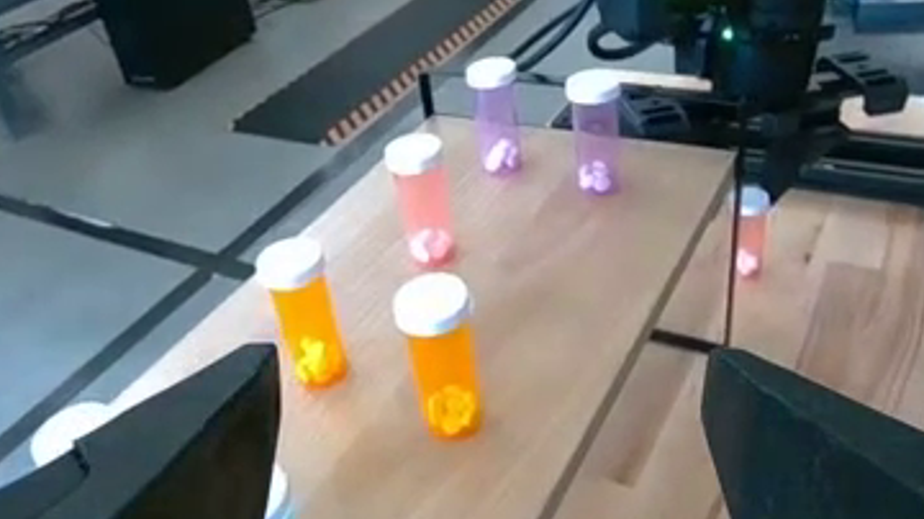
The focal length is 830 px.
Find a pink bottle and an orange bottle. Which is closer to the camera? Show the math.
Pink bottle: at (488, 73), depth ≈ 44.6 cm
Orange bottle: at (432, 299), depth ≈ 28.9 cm
Depths: 28.9 < 44.6
Closer to the camera: orange bottle
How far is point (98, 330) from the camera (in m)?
2.093
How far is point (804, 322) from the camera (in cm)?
54.9
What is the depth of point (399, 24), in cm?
360.2
